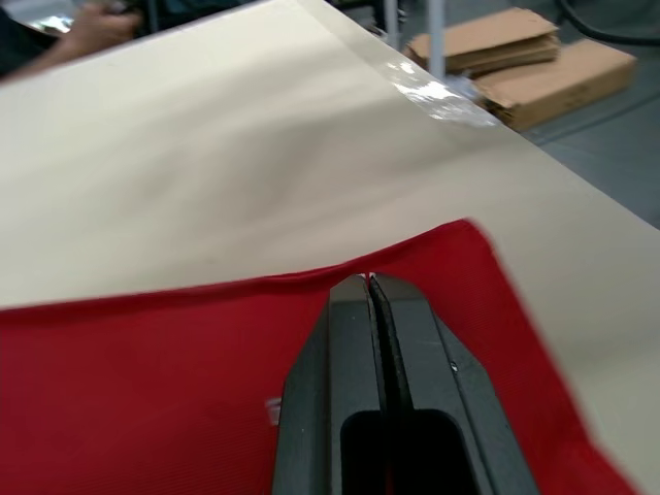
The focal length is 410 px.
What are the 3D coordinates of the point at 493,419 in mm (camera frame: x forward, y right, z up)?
(58, 23, -24)

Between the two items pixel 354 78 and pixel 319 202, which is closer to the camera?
pixel 319 202

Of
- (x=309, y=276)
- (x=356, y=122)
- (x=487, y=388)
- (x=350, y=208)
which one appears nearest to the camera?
(x=487, y=388)

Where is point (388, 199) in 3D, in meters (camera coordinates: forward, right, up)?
(0.175, 0.023, 0.023)

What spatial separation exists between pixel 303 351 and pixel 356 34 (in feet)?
1.000

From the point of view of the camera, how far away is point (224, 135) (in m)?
0.239

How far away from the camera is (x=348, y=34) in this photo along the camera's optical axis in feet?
1.027

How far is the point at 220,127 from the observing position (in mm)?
247

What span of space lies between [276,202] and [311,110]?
0.082 m

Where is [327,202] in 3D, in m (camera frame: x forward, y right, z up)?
(0.182, -0.003, 0.022)

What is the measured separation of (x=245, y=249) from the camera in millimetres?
169

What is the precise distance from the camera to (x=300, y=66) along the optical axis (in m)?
0.288

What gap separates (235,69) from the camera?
0.303 m

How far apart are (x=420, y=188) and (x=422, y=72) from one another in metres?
0.115

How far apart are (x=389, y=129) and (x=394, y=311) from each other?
162 millimetres

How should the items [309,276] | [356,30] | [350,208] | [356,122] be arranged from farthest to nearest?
[356,30], [356,122], [350,208], [309,276]

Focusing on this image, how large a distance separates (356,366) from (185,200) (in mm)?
167

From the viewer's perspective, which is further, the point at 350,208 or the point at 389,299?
the point at 350,208

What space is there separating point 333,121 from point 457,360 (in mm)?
189

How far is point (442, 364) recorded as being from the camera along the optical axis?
64 mm

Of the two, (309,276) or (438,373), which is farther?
(309,276)

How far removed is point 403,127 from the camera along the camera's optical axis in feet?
0.702

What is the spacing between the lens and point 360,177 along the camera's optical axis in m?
0.191
